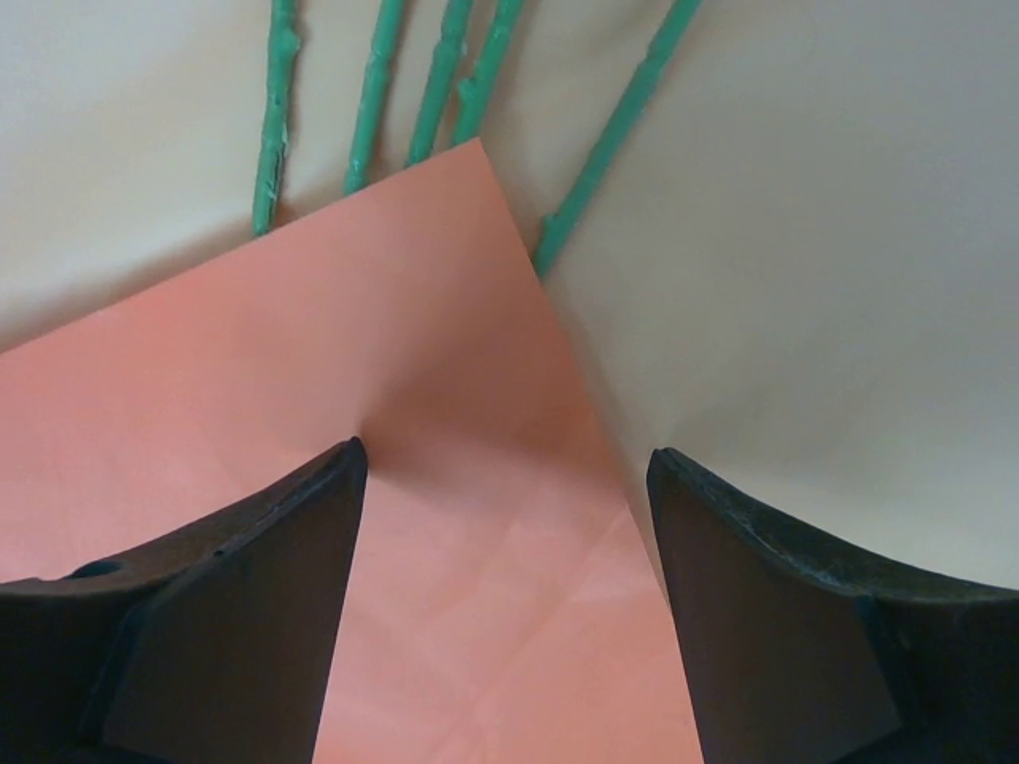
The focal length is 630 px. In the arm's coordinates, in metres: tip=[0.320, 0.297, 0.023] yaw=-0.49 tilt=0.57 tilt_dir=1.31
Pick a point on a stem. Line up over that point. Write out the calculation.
Stem: at (561, 223)
Going straight down, the gripper lands at: (511, 444)
Error right in the image ≈ 0.011 m
Error up in the image ≈ 0.054 m
Image right, in the arm's axes = (cos(yaw), sin(yaw)) = (cos(-0.49), sin(-0.49)) = (0.882, -0.471)
Image up, in the arm's axes = (-sin(yaw), cos(yaw)) = (0.471, 0.882)
Move = error right * image right + error up * image up = 0.011 * (0.882, -0.471) + 0.054 * (0.471, 0.882) = (0.035, 0.042) m
Goal = tip + move = (0.320, 0.297) + (0.035, 0.042) = (0.355, 0.339) m
Length of the move = sqrt(0.035^2 + 0.042^2) = 0.055 m
Lined up before moving (within 0.02 m)? 0.055 >= 0.02, so no
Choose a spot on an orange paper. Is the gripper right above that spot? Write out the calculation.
Orange paper: at (507, 635)
Going straight down, the gripper lands at: (511, 444)
Error right in the image ≈ -0.002 m
Error up in the image ≈ -0.061 m
Image right, in the arm's axes = (cos(yaw), sin(yaw)) = (cos(-0.49), sin(-0.49)) = (0.882, -0.471)
Image up, in the arm's axes = (-sin(yaw), cos(yaw)) = (0.471, 0.882)
Move = error right * image right + error up * image up = -0.002 * (0.882, -0.471) + (-0.061) * (0.471, 0.882) = (-0.030, -0.053) m
Goal = tip + move = (0.320, 0.297) + (-0.030, -0.053) = (0.290, 0.244) m
Length of the move = sqrt((-0.030)^2 + (-0.053)^2) = 0.061 m
Lined up (within 0.02 m)? 0.061 >= 0.02, so no
